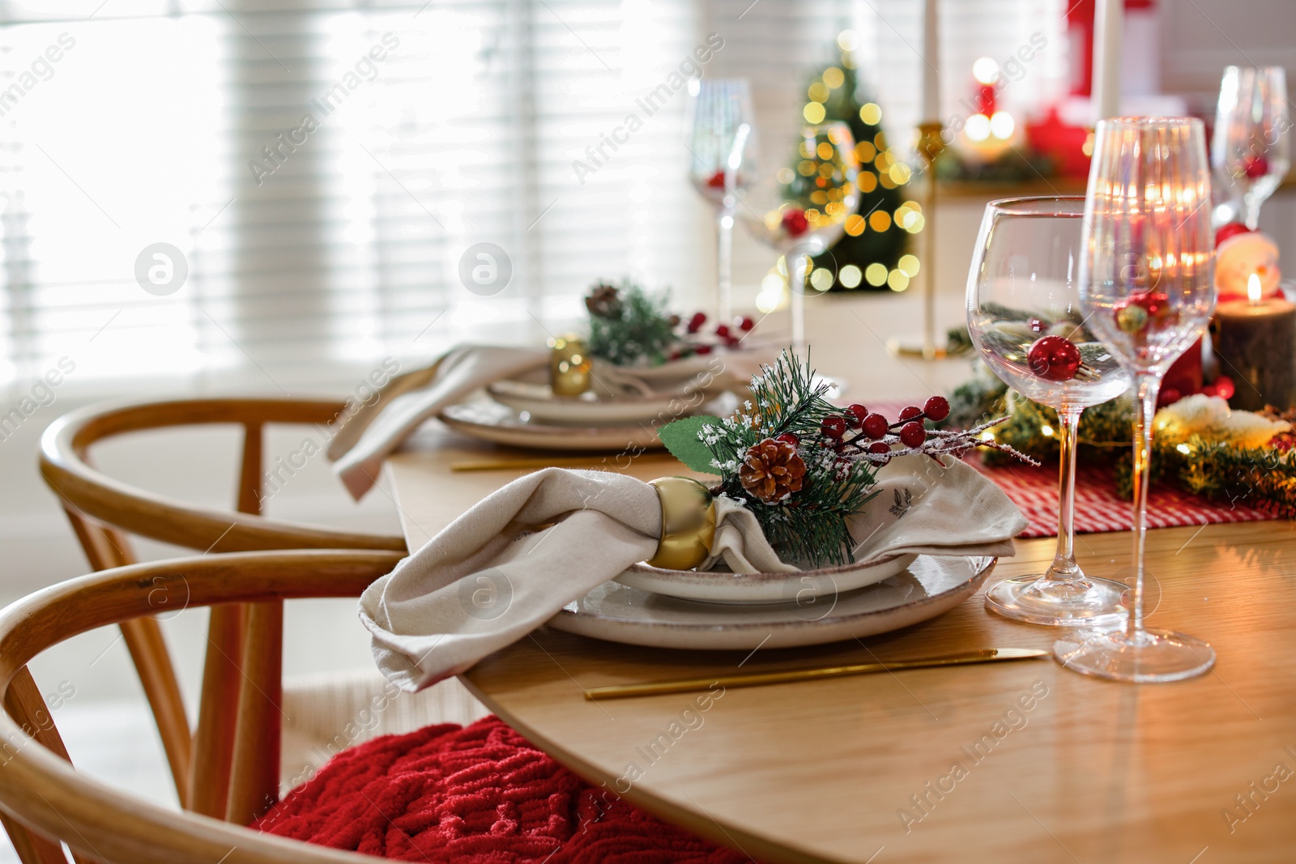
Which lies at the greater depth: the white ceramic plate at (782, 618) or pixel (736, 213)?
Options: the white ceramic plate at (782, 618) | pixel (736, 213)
pixel (736, 213)
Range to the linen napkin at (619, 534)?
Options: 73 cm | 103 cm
103 cm
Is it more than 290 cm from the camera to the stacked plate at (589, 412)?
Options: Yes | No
No
